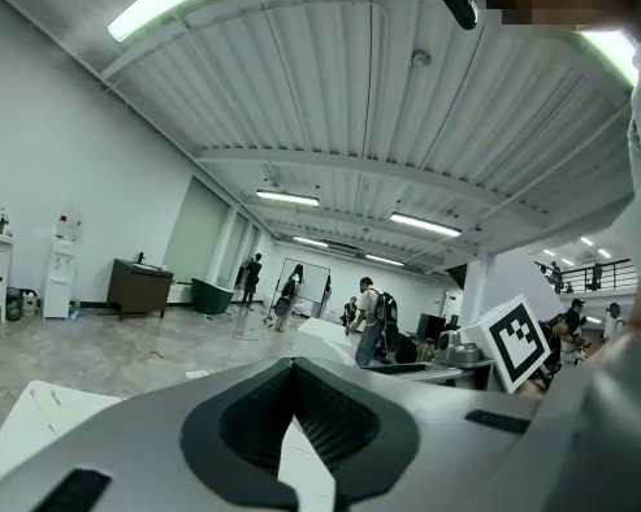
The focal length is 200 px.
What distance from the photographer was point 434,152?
2035 millimetres

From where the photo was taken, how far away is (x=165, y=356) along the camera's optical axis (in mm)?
1560

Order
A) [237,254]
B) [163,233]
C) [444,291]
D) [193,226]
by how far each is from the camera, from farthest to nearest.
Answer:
[444,291]
[237,254]
[193,226]
[163,233]

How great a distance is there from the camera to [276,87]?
5.303ft

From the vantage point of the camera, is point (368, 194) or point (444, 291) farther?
point (444, 291)

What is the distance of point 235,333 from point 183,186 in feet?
9.53

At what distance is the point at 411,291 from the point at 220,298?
4870 mm

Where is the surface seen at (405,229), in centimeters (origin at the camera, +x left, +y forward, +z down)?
(-183.2, 415.6, -57.9)

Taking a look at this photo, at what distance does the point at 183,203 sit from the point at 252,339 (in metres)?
2.90

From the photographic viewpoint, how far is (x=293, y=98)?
1.73m

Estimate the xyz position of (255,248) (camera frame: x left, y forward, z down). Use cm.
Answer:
(173.0, 503.6, -20.1)

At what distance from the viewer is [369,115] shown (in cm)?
176.4

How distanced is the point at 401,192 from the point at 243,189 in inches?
130.81

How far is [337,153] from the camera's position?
8.289ft

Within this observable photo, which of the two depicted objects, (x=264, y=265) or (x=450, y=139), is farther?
(x=264, y=265)

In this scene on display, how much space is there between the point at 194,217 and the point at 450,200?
4.69 meters

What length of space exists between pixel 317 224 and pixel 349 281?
170.1 cm

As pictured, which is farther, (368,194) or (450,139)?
(368,194)

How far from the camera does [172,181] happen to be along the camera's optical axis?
2.69 m

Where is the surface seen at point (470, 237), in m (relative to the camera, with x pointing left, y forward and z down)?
(-3.172, 3.737, -0.415)

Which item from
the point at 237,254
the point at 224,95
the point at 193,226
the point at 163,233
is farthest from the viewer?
the point at 237,254

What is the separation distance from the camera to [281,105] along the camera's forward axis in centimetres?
185.7

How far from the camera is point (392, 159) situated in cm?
237.6
